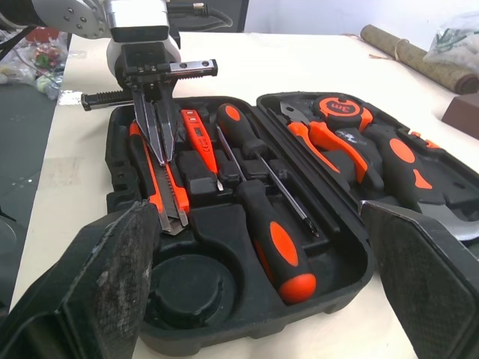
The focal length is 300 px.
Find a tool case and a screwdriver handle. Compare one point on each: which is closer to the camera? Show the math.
Tool case: at (213, 295), depth ≈ 15.9 cm
Screwdriver handle: at (232, 120), depth ≈ 29.5 cm
Depths: 15.9 < 29.5
Closer: tool case
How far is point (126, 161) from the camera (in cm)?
22.5
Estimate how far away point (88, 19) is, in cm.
30.4
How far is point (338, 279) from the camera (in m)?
0.184
